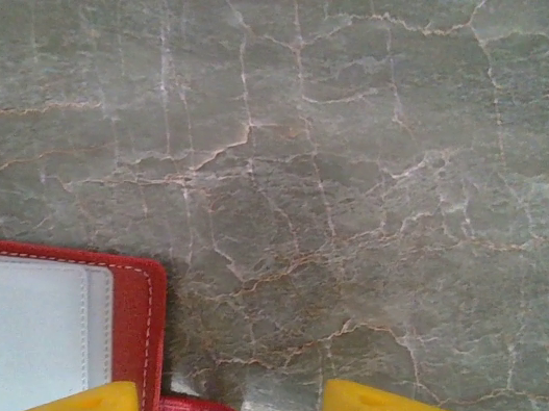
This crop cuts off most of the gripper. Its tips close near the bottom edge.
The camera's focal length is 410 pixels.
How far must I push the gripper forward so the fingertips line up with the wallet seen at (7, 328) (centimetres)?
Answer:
2.1 centimetres
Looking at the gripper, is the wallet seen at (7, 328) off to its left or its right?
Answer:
left
